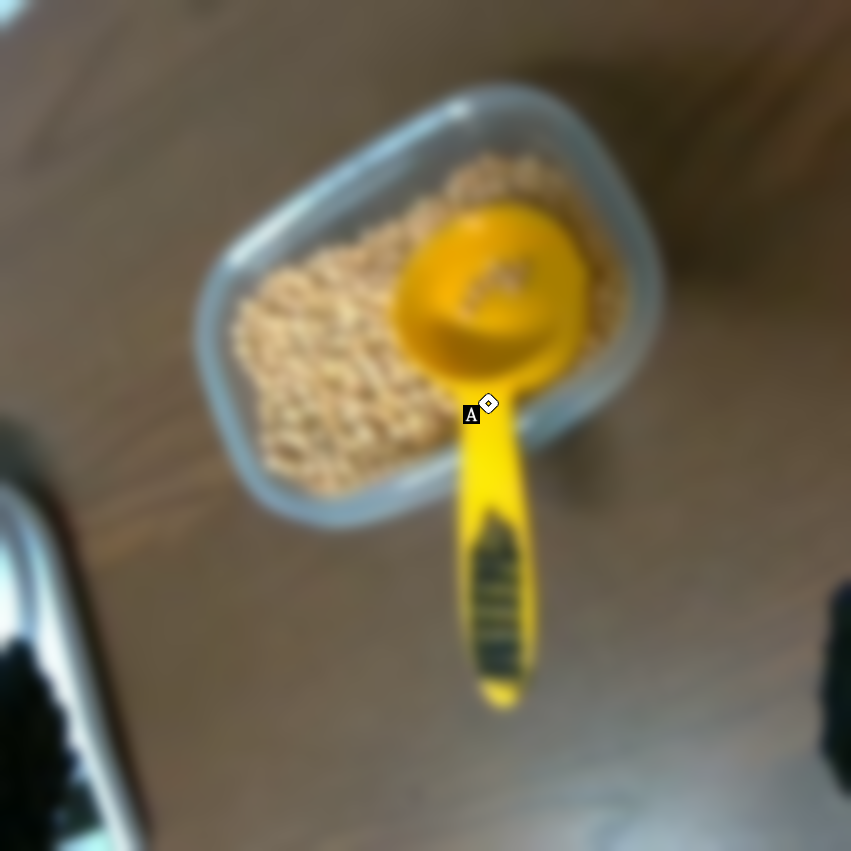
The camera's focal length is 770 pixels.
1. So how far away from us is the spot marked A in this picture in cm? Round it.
24
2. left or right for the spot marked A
right
